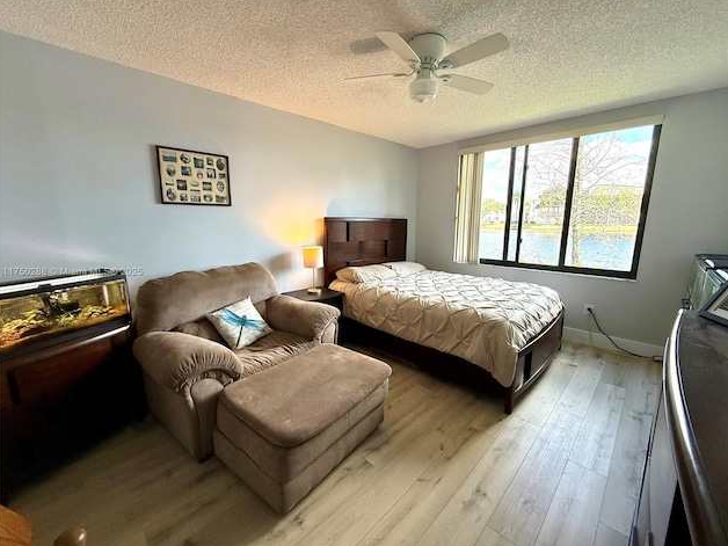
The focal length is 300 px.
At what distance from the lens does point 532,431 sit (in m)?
1.97

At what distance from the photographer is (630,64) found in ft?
6.66

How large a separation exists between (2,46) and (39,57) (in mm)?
140

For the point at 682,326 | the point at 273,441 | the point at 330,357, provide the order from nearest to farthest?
1. the point at 682,326
2. the point at 273,441
3. the point at 330,357

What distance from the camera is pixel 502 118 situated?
314 cm

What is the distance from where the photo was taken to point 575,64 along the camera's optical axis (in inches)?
79.8

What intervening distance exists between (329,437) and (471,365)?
48.8 inches

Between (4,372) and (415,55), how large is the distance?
2543 mm

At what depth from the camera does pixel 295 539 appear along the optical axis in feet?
4.30

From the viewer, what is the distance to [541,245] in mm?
3535

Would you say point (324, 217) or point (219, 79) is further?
point (324, 217)

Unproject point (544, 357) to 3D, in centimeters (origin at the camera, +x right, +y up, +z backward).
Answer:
(152, -71, -251)

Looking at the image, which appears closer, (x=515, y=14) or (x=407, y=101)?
(x=515, y=14)

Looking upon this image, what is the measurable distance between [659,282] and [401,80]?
3.03 metres

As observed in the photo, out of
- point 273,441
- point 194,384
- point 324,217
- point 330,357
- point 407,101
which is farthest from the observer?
point 324,217

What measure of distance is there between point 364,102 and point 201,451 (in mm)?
2889

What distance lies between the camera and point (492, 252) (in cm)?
397

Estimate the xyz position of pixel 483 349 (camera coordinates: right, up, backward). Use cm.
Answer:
(87, -55, -215)

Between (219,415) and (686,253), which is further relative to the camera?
(686,253)

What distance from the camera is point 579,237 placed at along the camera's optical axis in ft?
10.8

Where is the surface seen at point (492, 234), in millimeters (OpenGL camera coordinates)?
(1695, 507, -3934)

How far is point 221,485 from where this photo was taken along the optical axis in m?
1.57

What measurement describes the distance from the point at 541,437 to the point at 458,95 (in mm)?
2662
